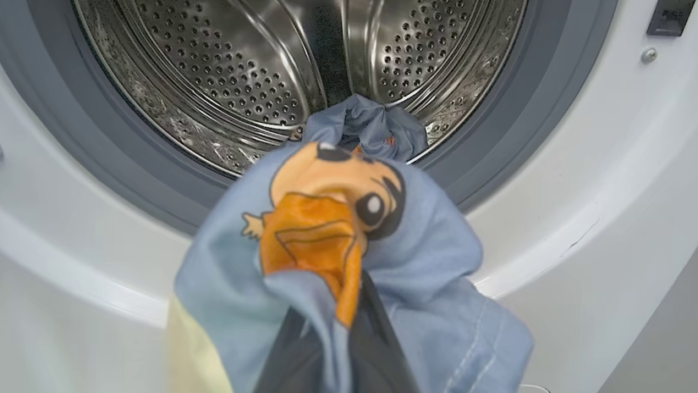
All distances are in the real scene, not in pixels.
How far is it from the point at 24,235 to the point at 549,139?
35.1cm

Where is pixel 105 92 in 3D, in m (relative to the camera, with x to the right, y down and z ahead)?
(-0.166, -0.070, 0.280)

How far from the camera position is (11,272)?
26.6 centimetres

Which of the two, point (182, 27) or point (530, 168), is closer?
point (530, 168)

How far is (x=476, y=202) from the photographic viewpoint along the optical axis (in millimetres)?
302

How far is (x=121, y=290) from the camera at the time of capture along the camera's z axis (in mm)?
301

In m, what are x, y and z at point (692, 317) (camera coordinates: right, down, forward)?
(0.532, 0.187, 0.627)

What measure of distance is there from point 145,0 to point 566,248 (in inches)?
22.15

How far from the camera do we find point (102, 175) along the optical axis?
0.844 feet

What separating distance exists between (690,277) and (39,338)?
2.959ft

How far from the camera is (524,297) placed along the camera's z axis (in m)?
0.34

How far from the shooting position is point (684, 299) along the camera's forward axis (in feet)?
2.16

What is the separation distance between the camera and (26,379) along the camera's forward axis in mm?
327

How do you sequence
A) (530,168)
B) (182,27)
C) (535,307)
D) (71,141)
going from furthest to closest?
(182,27) > (535,307) > (530,168) > (71,141)

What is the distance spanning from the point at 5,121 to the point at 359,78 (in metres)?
0.45

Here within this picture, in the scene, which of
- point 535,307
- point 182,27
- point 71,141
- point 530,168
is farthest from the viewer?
point 182,27

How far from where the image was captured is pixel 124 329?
307 mm

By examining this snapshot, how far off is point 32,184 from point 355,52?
17.26 inches

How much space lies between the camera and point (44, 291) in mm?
278

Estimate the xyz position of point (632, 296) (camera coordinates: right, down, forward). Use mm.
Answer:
(245, 87, 354)

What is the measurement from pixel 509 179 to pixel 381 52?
359 millimetres
